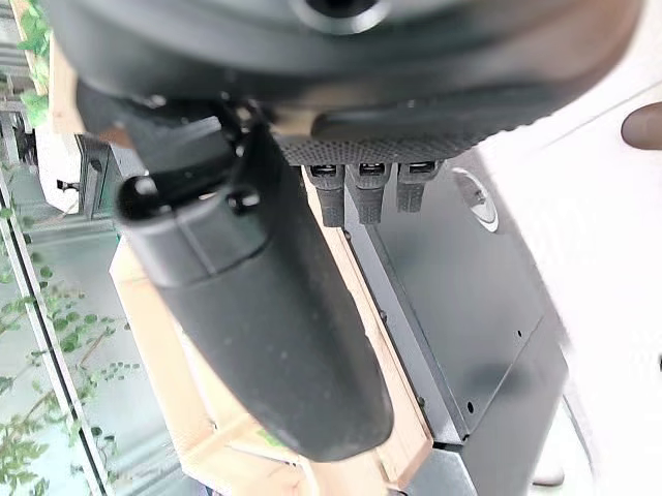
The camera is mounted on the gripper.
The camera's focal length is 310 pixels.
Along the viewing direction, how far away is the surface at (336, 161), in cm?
8.3 cm.
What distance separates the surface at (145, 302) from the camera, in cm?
55.9 cm.
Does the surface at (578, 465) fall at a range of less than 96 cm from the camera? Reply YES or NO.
YES.
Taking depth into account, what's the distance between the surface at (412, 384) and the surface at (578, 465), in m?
0.534 m.
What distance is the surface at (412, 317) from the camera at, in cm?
33.2 cm.
